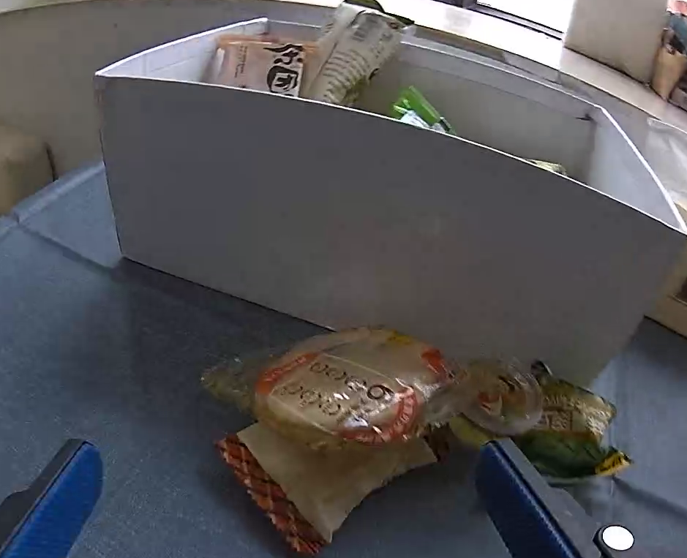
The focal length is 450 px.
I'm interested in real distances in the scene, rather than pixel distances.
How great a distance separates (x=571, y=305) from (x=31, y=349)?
26.7 centimetres

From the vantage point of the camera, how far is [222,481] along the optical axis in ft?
0.542

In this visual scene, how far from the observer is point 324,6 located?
396mm

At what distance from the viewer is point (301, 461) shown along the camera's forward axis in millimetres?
162

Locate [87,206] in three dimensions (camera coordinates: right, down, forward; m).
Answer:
(-0.189, -0.058, 0.295)

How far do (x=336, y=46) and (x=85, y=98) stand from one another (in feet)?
1.630

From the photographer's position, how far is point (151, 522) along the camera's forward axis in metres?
0.145

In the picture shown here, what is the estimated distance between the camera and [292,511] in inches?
5.98

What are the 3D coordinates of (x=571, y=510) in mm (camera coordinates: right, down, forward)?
(48, 46, 75)

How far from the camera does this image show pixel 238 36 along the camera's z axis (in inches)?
11.15

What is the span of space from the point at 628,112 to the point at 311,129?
0.337 metres

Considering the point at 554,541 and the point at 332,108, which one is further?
the point at 332,108

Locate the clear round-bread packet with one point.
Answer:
[343, 395]

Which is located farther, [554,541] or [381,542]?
[381,542]

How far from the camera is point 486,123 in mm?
333

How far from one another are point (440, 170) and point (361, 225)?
4.4cm

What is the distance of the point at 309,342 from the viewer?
0.631ft

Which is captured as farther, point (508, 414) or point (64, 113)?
point (64, 113)
